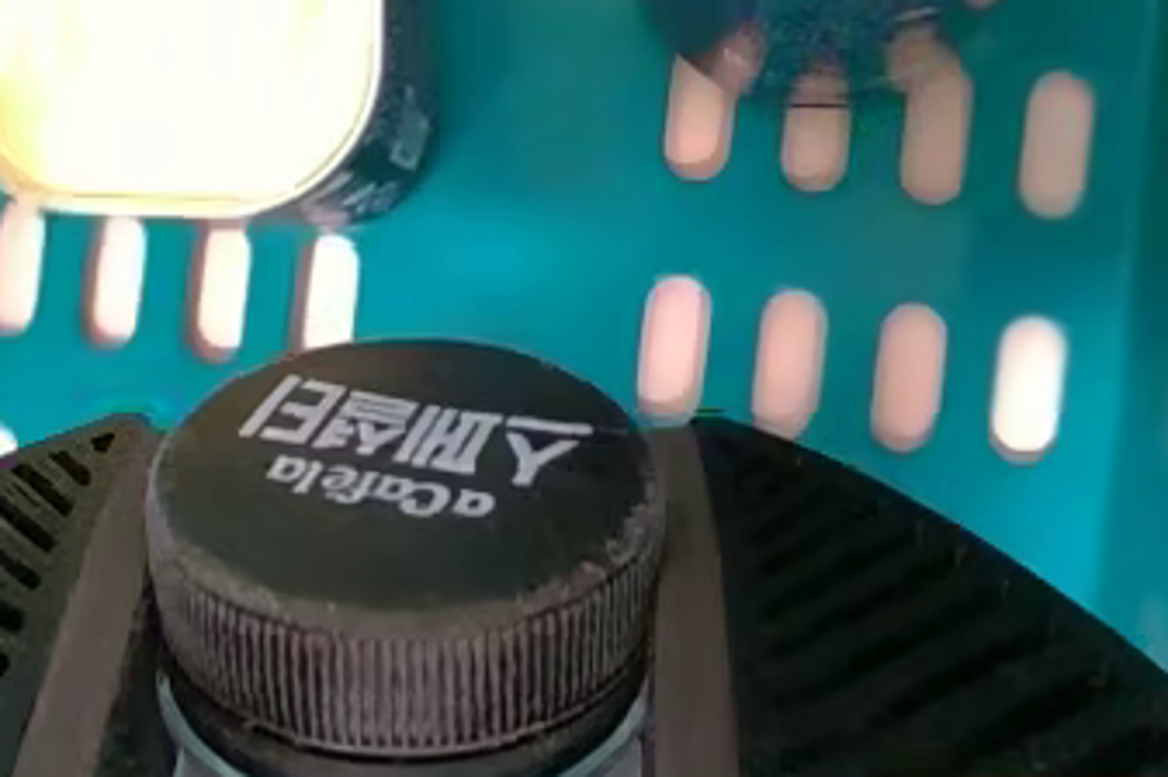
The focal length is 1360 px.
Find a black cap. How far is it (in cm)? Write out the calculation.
Location: (403, 532)
Edge pixels: (158, 597), (658, 554)
Apparent span = sqrt((658 - 158)^2 + (597 - 554)^2) = 502 px
True span ≈ 3.6 cm
Distance = focal length * true span / apparent span = 1360 * 3.6 / 502 = 9.8 cm
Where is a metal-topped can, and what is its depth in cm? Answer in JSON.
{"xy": [188, 36], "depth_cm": 16.8}
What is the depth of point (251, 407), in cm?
11.2
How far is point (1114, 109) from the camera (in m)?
0.202
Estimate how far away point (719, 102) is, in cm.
20.9
